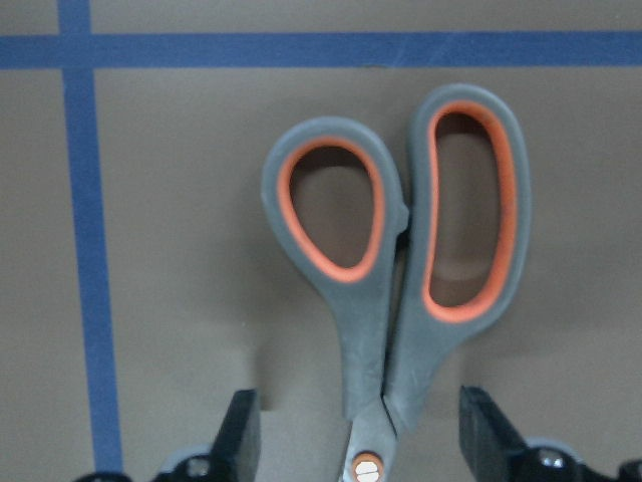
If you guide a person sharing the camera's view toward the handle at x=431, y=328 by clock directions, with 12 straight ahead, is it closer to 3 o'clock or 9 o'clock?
3 o'clock
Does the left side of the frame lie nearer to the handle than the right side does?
no
